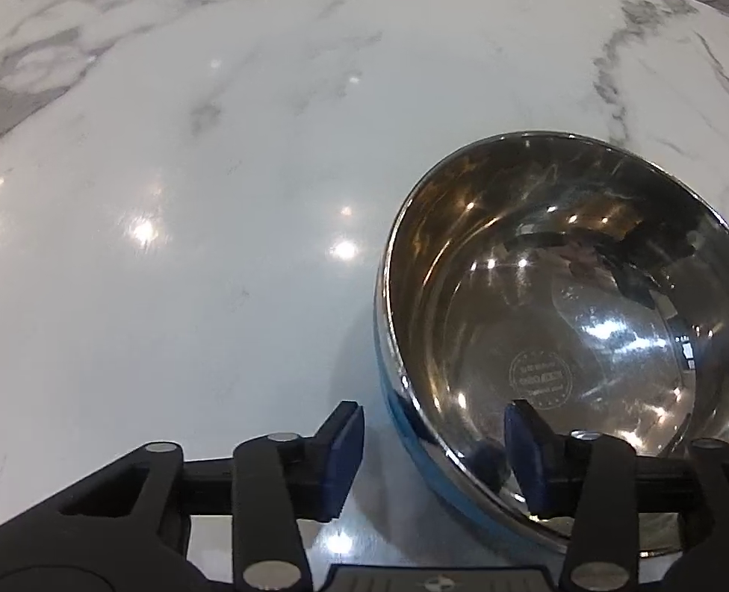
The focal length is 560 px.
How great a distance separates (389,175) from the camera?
238 mm

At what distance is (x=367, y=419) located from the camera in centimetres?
18.2

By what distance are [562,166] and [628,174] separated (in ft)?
0.077

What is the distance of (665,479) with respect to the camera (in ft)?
0.268

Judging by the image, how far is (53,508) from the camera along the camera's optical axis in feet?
0.235

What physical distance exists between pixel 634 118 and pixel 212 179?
24.1cm

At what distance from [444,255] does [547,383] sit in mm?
49

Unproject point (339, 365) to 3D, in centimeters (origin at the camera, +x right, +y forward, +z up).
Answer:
(-0.9, 19.1, -2.4)

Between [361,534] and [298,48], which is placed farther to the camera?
[298,48]

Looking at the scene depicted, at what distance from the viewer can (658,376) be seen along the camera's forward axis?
16.0 centimetres

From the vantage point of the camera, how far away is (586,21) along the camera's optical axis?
34.4 centimetres

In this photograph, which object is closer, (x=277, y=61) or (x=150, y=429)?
(x=150, y=429)

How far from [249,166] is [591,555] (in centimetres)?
20.4

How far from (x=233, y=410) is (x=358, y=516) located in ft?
0.171

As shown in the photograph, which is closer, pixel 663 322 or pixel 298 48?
pixel 663 322

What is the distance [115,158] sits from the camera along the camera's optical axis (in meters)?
0.221

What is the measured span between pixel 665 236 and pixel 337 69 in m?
0.182

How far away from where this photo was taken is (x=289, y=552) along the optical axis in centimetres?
6.8

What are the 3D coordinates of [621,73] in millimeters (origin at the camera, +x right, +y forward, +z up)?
(164, 316, 146)

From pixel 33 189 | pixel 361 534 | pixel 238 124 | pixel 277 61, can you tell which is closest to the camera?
pixel 361 534

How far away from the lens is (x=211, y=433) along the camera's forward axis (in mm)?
172

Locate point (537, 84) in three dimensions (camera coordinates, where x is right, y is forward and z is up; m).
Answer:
(0.096, 0.290, 0.121)

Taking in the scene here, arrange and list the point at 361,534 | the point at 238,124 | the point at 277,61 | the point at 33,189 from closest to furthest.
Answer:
1. the point at 361,534
2. the point at 33,189
3. the point at 238,124
4. the point at 277,61
